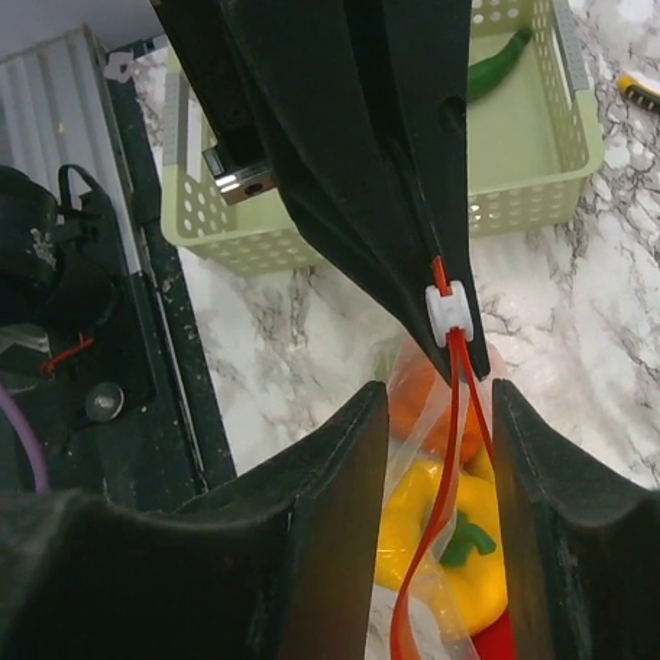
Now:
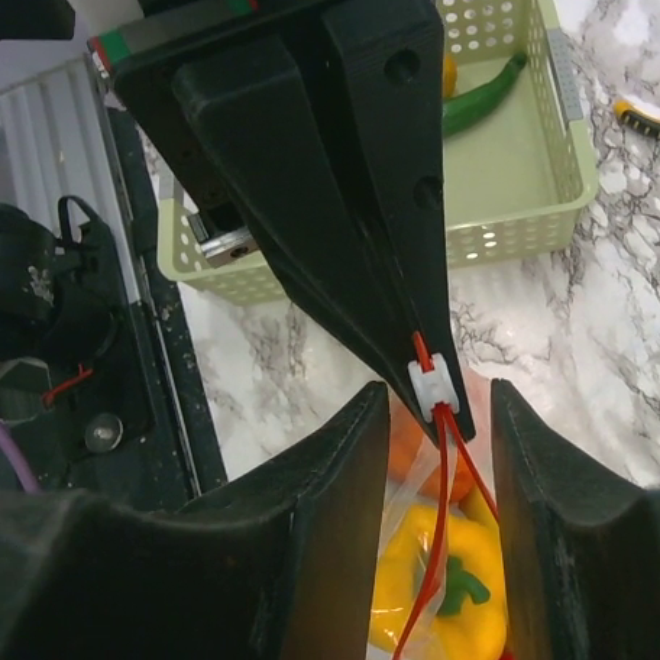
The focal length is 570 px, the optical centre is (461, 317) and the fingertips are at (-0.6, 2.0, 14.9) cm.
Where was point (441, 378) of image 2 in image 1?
[458, 303]
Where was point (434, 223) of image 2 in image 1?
[456, 148]
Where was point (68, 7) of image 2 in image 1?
out of view
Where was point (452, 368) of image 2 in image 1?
[469, 296]
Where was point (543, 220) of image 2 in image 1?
[548, 189]
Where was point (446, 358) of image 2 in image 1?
[465, 286]
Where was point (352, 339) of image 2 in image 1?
[366, 273]
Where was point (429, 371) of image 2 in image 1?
[446, 296]
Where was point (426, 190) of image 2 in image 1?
[449, 113]
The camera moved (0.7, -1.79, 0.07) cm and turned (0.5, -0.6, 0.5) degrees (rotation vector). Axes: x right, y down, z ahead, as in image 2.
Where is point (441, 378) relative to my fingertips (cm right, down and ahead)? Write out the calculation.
In image 1: (458, 303)
Lens distortion: small
Corrected for the turn = (458, 303) rotated by (-0.5, 0.6, -0.5) degrees = (464, 308)
Disparity in y = 308 - 378 = -70 px
Pixels from centre = 308 - 317 = -9 px
Depth = (focal length * move down - pixels from centre * move ahead) / disparity = (570 * (-1.79) - (-9) * 0.07) / (-70) = (-1020.3 - (-0.63)) / (-70) = -1019.67 / (-70) = 14.6 cm
Right of the camera = (x - centre x) * depth / focal length = (441 - 461) * 14.6 / 570 = -0.5 cm
Down from the camera = (y - centre y) * depth / focal length = (378 - 317) * 14.6 / 570 = 1.6 cm
Offset = (right, down, depth) - fingertips = (-0.5, 1.6, 14.6) - (-0.6, 2.0, 14.9) = (0.1, -0.4, -0.3) cm
If I closed now, would that point be between the fingertips? yes
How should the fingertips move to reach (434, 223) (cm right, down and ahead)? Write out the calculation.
In image 1: (456, 148)
Lens distortion: small
Corrected for the turn = (456, 148) rotated by (-0.5, 0.6, -0.5) degrees = (461, 153)
Disparity in y = 153 - 223 = -70 px
Pixels from centre = 153 - 317 = -164 px
Depth = (focal length * move down - pixels from centre * move ahead) / disparity = (570 * (-1.79) - (-164) * 0.07) / (-70) = (-1020.3 - (-11.48)) / (-70) = -1008.82 / (-70) = 14.4 cm
Right of the camera = (x - centre x) * depth / focal length = (434 - 461) * 14.4 / 570 = -0.7 cm
Down from the camera = (y - centre y) * depth / focal length = (223 - 317) * 14.4 / 570 = -2.4 cm
Offset = (right, down, depth) - fingertips = (-0.7, -2.4, 14.4) - (-0.6, 2.0, 14.9) = (-0.1, -4.4, -0.5) cm
If I closed now, would that point be between the fingertips? no
